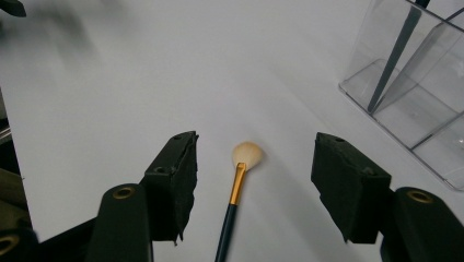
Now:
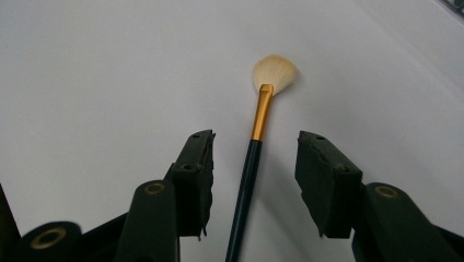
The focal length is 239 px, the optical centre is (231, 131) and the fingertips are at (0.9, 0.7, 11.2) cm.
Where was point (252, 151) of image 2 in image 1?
[229, 213]
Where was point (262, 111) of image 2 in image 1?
[237, 183]
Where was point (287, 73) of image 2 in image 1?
[256, 154]
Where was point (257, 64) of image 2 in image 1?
[236, 148]
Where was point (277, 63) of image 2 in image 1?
[249, 147]
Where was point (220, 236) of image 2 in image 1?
out of view
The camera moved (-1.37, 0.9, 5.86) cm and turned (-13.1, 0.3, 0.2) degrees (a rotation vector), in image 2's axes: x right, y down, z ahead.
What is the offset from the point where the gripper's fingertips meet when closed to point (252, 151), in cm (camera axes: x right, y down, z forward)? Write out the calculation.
In image 1: (229, 213)
Lens distortion: small
Without the rotation = (229, 213) rotated by (13.1, -0.3, -0.2) degrees = (228, 155)
Shift in x = 228 - 252 = -24 px
Pixels from centre = 228 - 231 = -3 px
Depth = (focal length * move right - pixels from centre * move ahead) / shift = (239 * (-1.37) - (-3) * 5.86) / (-24) = (-327.43 - (-17.58)) / (-24) = -309.85 / (-24) = 12.9 cm
Right of the camera = (x - centre x) * depth / focal length = (252 - 231) * 12.9 / 239 = 1.1 cm
Down from the camera = (y - centre y) * depth / focal length = (151 - 131) * 12.9 / 239 = 1.1 cm
Offset = (right, down, depth) - fingertips = (1.1, 1.1, 12.9) - (0.9, 0.7, 11.2) = (0.2, 0.4, 1.7) cm
Is that point where the fingertips would close? maybe
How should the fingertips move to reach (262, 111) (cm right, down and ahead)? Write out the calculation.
In image 1: (237, 183)
Lens distortion: small
Without the rotation = (237, 183) rotated by (13.1, -0.3, -0.2) degrees = (236, 128)
Shift in x = 236 - 262 = -26 px
Pixels from centre = 236 - 231 = 5 px
Depth = (focal length * move right - pixels from centre * move ahead) / shift = (239 * (-1.37) - 5 * 5.86) / (-26) = (-327.43 - 29.3) / (-26) = -356.73 / (-26) = 13.7 cm
Right of the camera = (x - centre x) * depth / focal length = (262 - 231) * 13.7 / 239 = 1.8 cm
Down from the camera = (y - centre y) * depth / focal length = (111 - 131) * 13.7 / 239 = -1.1 cm
Offset = (right, down, depth) - fingertips = (1.8, -1.1, 13.7) - (0.9, 0.7, 11.2) = (0.9, -1.8, 2.5) cm
Is that point where the fingertips would close? no
